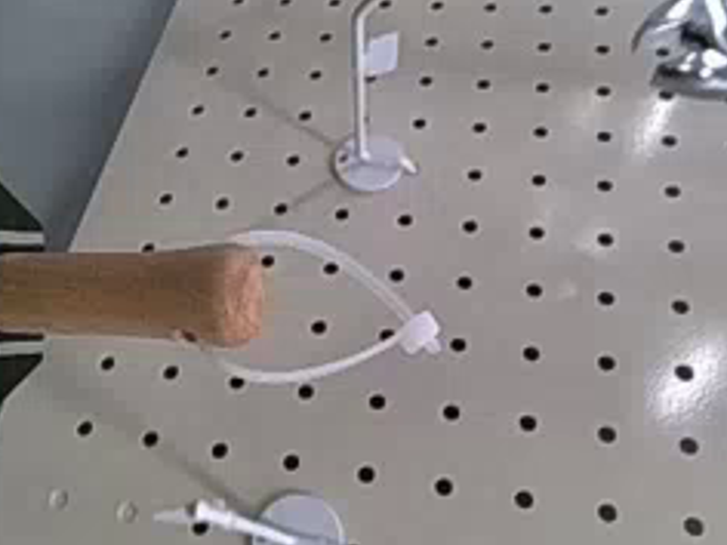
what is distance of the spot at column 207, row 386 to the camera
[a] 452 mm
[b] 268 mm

[b] 268 mm

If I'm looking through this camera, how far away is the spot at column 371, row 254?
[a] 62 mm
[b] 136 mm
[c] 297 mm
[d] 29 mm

[c] 297 mm

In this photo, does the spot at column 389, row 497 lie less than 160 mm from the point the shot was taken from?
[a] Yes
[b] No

[b] No

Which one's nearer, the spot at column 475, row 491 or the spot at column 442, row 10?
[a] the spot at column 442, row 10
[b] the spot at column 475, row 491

[b] the spot at column 475, row 491

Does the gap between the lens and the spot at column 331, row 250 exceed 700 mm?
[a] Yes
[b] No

[b] No

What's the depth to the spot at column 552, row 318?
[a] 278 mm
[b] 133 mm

[a] 278 mm

